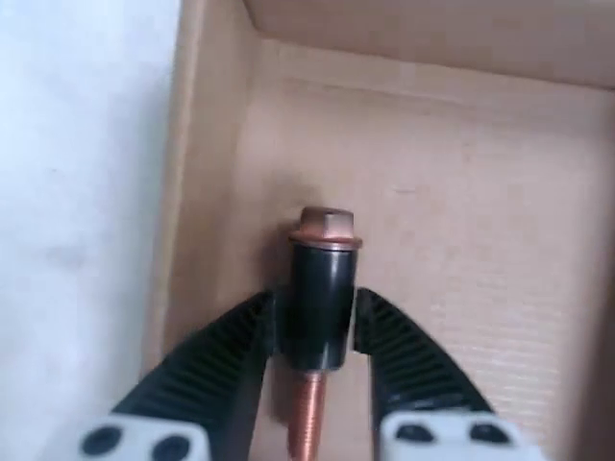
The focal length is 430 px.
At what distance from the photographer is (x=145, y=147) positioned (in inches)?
4.92

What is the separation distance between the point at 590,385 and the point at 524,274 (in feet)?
0.145

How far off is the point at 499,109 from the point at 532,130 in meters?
0.012

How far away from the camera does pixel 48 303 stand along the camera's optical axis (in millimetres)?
129

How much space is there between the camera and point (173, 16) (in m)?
0.121

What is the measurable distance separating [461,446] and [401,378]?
0.020 m

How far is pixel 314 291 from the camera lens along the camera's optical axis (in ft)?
0.377

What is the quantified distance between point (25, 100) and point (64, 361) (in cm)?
7.7

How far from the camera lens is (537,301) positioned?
0.138 metres

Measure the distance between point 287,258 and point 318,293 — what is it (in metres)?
0.021

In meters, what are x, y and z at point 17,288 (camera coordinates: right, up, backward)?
(-0.088, -0.017, -0.128)

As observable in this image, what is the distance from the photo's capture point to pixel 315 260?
0.113 metres

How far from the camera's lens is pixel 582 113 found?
0.431ft

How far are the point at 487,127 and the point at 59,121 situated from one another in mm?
124

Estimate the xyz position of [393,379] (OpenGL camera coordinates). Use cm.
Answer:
(1.6, -3.1, -9.0)

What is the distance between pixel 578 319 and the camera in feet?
0.456

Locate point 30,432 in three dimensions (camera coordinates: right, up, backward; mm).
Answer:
(-90, -63, -134)

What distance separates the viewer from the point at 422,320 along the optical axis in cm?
13.6
